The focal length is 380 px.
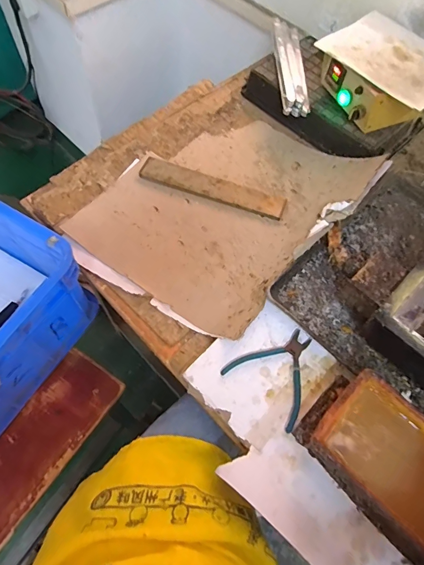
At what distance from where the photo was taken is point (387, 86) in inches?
27.61

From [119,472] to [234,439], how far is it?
6.74 inches

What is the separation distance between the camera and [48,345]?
657 millimetres

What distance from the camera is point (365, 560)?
48.1cm

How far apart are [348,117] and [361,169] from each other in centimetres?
14.5

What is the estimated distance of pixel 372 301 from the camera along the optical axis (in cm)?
57.2

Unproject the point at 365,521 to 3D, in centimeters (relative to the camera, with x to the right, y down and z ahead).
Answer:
(20.3, 31.6, 49.8)

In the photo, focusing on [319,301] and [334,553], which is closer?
[334,553]

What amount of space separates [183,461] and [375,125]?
730 millimetres

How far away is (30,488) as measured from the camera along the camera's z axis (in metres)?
0.597

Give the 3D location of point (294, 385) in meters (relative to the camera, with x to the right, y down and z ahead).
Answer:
(0.125, 0.156, 0.572)

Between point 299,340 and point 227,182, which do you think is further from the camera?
point 227,182

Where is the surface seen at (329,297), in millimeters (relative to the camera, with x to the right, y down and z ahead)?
(202, 26, 647)

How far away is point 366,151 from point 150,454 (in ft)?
2.273

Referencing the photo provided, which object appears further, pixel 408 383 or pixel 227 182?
pixel 227 182

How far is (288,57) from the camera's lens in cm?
86.4

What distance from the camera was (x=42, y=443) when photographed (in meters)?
0.635

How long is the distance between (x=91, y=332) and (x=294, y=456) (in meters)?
1.039

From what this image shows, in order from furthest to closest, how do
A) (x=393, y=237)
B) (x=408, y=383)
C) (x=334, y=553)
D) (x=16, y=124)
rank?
(x=16, y=124)
(x=393, y=237)
(x=408, y=383)
(x=334, y=553)

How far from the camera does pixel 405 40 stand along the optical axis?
0.769 m

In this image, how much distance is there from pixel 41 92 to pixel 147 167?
117.2cm

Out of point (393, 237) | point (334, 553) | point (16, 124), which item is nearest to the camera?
point (334, 553)

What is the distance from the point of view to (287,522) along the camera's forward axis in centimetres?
47.9
